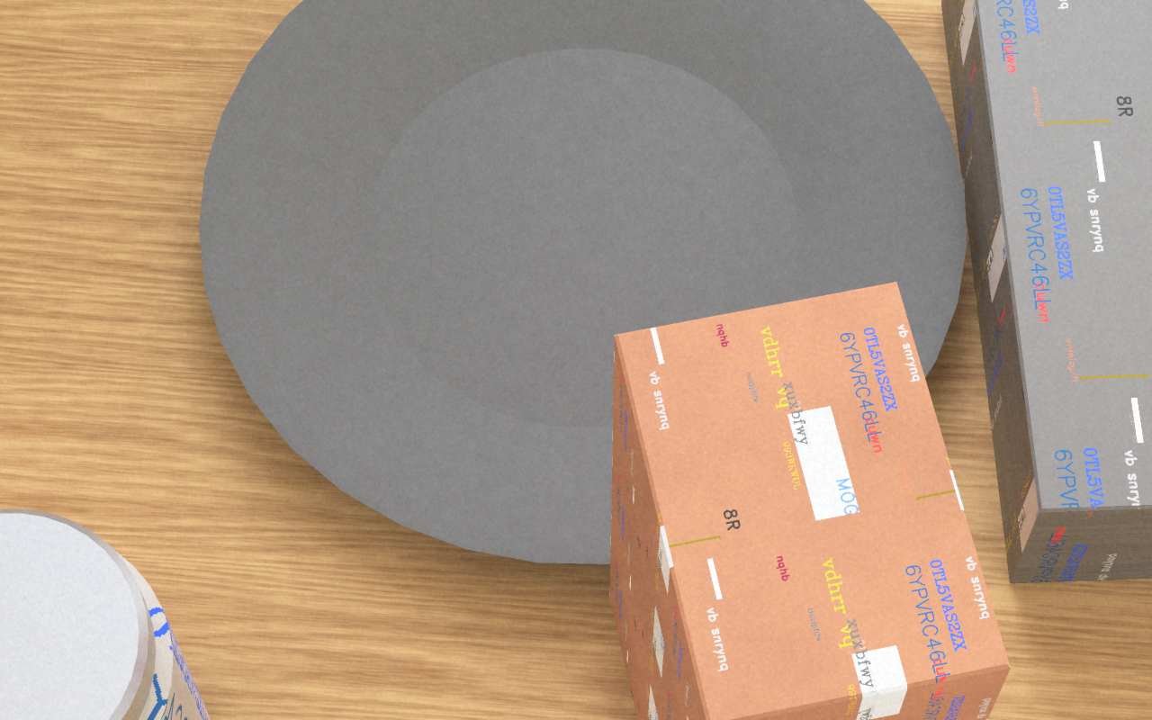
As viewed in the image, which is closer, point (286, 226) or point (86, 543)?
point (86, 543)

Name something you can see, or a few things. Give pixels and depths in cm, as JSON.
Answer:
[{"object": "plate", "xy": [547, 224], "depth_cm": 77.0}]

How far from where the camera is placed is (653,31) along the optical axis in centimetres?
79.6

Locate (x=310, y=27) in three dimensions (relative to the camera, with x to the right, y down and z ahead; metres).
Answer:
(-0.081, -0.102, 0.785)

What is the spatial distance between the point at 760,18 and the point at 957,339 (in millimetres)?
119

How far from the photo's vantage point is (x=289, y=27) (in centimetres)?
78.3

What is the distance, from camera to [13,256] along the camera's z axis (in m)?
0.771

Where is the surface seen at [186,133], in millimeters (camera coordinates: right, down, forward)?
(-120, -70, 789)

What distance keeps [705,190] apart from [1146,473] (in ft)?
0.552

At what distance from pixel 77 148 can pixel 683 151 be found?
186mm

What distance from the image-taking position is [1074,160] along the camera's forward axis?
72.1 centimetres

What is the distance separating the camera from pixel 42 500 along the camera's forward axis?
0.736 metres

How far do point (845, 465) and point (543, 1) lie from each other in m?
0.285

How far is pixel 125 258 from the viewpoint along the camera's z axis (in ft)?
2.527

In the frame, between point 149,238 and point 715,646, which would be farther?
point 149,238

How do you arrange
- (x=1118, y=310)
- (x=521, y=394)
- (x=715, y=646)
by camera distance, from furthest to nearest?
(x=521, y=394)
(x=1118, y=310)
(x=715, y=646)

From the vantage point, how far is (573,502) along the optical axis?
72.0 centimetres

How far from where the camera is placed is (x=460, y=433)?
2.412 feet
